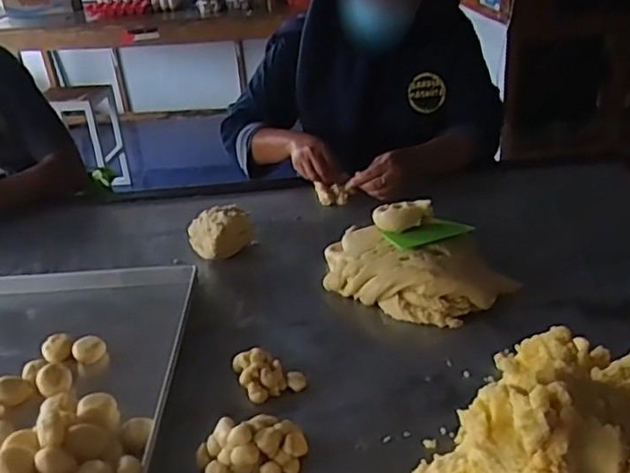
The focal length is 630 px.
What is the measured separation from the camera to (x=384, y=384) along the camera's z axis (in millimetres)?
742

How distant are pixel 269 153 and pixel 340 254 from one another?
42.6cm

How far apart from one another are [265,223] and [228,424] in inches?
21.52

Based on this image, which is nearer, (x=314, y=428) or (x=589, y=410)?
(x=589, y=410)

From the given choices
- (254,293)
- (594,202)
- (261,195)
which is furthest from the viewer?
(261,195)

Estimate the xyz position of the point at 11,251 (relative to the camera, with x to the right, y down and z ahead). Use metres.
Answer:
(-0.535, 0.026, 1.117)

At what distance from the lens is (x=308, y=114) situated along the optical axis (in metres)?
1.33

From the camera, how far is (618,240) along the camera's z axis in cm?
104.2

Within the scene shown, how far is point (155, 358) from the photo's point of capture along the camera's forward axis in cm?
81.8

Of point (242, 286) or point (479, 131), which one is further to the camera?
point (479, 131)

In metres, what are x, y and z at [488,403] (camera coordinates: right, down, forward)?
(0.132, 0.127, 0.480)

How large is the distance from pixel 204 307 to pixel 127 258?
23.8cm

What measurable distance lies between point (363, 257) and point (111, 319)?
36.5cm

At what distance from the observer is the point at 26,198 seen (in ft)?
4.24

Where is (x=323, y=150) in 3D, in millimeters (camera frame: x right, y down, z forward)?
(16, -160, 1178)

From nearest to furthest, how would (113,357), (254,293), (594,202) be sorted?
(113,357) → (254,293) → (594,202)

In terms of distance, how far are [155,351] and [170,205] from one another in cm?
45.0

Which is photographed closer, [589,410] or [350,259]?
[589,410]

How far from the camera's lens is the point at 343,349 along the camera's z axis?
0.79 m

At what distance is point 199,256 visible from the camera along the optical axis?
3.349 ft

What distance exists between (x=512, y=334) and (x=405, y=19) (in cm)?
73.0

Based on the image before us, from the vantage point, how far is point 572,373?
0.49m

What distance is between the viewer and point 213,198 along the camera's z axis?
4.049 ft
